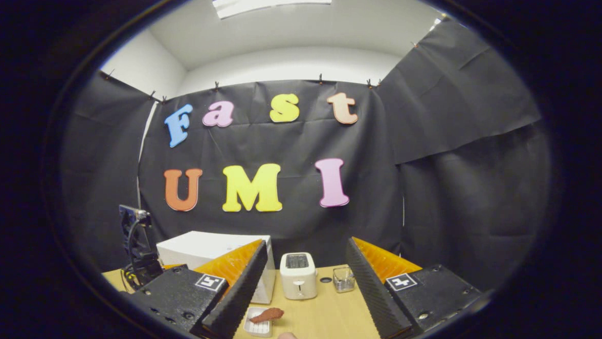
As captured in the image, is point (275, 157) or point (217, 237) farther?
point (275, 157)

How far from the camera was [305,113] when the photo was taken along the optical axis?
1025 millimetres

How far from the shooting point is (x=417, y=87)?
25.14 inches

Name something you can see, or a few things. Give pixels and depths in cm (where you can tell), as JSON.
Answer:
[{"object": "reddish-brown strip", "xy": [267, 314]}, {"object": "white toaster", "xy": [297, 275], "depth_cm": 43.4}]

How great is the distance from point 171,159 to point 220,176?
15.66 inches

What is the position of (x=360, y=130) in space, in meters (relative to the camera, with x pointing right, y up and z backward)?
(0.368, 0.279, -0.948)

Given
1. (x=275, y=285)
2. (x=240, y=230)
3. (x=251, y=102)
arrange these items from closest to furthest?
(x=275, y=285) < (x=240, y=230) < (x=251, y=102)

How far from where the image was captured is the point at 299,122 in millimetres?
1001

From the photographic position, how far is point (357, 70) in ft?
4.051

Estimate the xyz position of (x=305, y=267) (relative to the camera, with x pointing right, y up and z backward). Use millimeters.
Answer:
(17, -400, -497)

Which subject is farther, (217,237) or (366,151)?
(366,151)

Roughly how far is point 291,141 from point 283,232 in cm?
60.6

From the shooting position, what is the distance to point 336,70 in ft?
4.010

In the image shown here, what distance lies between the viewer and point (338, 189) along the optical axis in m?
0.885

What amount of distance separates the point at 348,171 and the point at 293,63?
1268 millimetres

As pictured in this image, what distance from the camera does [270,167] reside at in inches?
37.00

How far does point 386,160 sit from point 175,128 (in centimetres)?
142.1

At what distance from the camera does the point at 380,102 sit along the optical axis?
99.9cm
